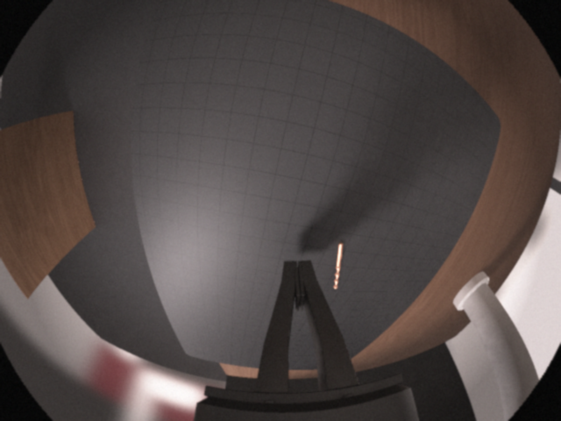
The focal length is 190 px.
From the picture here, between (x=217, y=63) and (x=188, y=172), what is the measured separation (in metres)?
0.079

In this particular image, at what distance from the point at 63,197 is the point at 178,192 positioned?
145.2cm

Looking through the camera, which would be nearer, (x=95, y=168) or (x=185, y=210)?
(x=185, y=210)

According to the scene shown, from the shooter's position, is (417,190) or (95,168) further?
(95,168)

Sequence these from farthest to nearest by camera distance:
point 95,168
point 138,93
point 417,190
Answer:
point 95,168, point 417,190, point 138,93

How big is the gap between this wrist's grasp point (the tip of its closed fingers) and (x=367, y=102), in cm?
13.4

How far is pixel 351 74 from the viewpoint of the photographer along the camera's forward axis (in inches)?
3.82

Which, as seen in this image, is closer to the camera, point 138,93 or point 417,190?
point 138,93

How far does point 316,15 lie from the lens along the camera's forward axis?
3.03 inches

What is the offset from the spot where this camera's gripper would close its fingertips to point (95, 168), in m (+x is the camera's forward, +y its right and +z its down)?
(0.670, -1.220, -0.318)

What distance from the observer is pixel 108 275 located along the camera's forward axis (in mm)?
1285

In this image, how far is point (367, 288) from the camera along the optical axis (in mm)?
188

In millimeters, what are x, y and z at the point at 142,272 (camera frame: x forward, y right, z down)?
(1216, -1109, 496)

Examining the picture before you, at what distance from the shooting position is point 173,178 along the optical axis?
128mm

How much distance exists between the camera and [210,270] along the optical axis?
0.171m

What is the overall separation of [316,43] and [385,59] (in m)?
0.049

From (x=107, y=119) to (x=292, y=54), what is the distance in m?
1.237

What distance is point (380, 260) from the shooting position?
0.554ft

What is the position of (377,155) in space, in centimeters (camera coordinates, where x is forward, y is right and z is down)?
(12.2, 6.9, -3.9)

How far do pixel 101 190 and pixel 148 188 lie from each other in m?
1.336

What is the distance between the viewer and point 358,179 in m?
0.131

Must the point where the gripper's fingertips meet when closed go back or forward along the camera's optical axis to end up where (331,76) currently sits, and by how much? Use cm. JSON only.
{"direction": "back", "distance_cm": 4.9}

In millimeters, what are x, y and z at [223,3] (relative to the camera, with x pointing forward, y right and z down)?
(70, -38, -138)

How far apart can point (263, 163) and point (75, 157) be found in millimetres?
1565

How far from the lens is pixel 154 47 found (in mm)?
81

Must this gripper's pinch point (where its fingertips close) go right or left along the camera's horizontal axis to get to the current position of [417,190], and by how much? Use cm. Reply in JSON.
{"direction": "right", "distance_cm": 10.3}

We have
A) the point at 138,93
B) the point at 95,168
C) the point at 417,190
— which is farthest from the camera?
the point at 95,168
